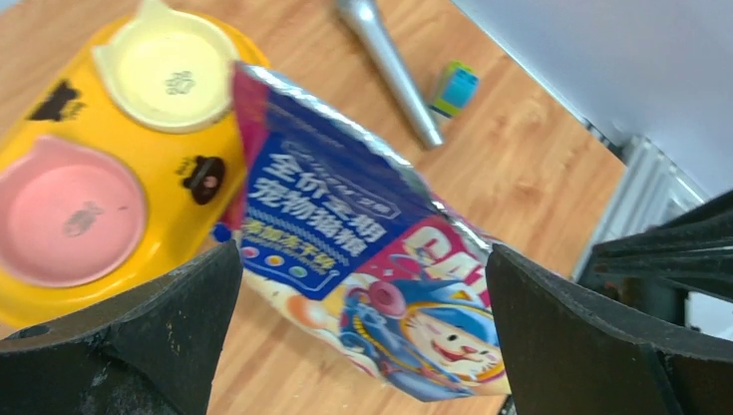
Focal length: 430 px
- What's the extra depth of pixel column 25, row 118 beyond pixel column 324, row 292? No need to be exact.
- About 0.09 m
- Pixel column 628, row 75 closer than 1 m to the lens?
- Yes
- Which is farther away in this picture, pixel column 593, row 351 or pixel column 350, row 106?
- Pixel column 350, row 106
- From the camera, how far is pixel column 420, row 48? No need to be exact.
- About 0.59 m
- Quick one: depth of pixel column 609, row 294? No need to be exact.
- About 0.52 m
